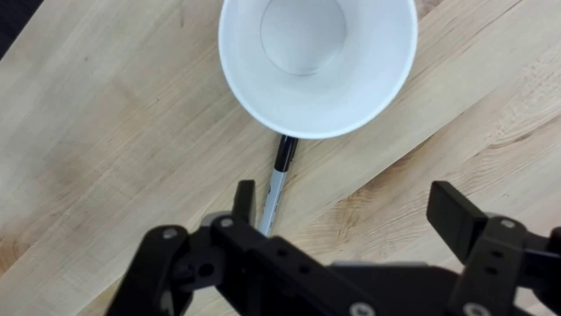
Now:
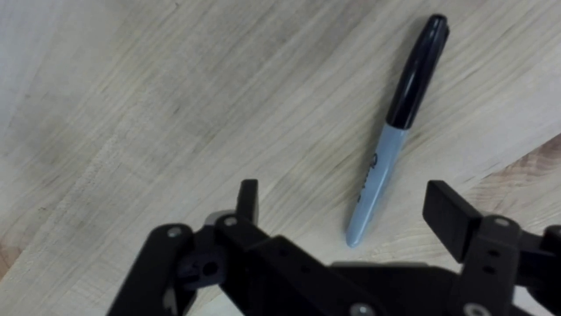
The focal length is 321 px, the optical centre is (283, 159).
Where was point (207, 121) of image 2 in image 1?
[170, 162]
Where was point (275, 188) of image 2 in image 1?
[211, 205]
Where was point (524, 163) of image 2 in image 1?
[358, 194]
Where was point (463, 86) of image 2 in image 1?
[315, 149]
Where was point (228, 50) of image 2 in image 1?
[185, 123]
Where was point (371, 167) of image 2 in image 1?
[268, 193]
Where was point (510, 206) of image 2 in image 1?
[356, 220]
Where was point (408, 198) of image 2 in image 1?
[294, 214]
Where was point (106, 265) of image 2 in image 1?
[92, 258]
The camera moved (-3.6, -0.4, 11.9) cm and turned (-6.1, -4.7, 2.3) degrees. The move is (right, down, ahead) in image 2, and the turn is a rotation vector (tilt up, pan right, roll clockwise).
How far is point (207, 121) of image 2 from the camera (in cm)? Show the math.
Match in image 1: (170, 162)
Lens distortion: small
Corrected for the turn = (170, 162) rotated by (6.1, 4.7, -2.3) degrees = (198, 132)
Parallax in y = 132 - 121 = 11 px
Pixels from centre = 132 - 159 = -27 px
Depth = (focal length * move down - pixels from centre * move ahead) / parallax = (321 * (-0.4) - (-27) * 11.9) / 11 = (-128.4 - (-321.3)) / 11 = 192.9 / 11 = 17.5 cm
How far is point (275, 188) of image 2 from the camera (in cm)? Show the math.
Match in image 1: (211, 205)
Lens distortion: small
Corrected for the turn = (211, 205) rotated by (6.1, 4.7, -2.3) degrees = (240, 172)
Parallax in x = 240 - 275 = -35 px
Pixels from centre = 240 - 283 = -43 px
Depth = (focal length * move right - pixels from centre * move ahead) / parallax = (321 * (-3.6) - (-43) * 11.9) / (-35) = (-1155.6 - (-511.7)) / (-35) = -643.9 / (-35) = 18.4 cm
